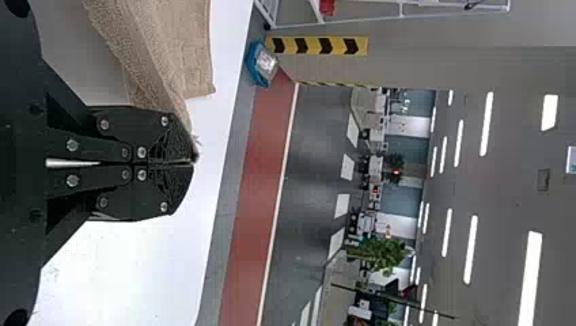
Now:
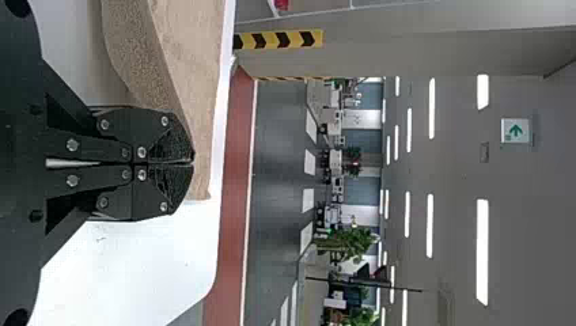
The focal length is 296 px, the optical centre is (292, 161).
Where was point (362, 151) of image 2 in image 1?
[405, 159]
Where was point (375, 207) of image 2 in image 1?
[413, 219]
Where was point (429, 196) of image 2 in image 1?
[474, 217]
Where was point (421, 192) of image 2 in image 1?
[465, 211]
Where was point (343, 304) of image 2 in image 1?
[368, 315]
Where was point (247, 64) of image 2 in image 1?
[289, 68]
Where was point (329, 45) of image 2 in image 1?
[374, 54]
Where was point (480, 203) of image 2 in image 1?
[532, 235]
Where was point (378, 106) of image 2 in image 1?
[427, 114]
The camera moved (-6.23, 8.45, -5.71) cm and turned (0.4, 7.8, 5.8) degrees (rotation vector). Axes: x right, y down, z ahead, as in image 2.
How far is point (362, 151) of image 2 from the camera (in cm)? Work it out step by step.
Same point in image 1: (405, 159)
Lens distortion: small
With the camera's turn undone = (405, 159) rotated by (-0.4, -7.8, -5.8) degrees = (360, 152)
Disparity in x = 360 - 362 = -2 px, too small to triangulate
Depth by eye ≈ 1389.6 cm
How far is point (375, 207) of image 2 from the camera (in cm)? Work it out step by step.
Same point in image 1: (413, 219)
Lens distortion: small
With the camera's turn undone = (413, 219) rotated by (-0.4, -7.8, -5.8) degrees = (373, 208)
Disparity in x = 373 - 375 = -2 px, too small to triangulate
Depth by eye ≈ 1420.3 cm
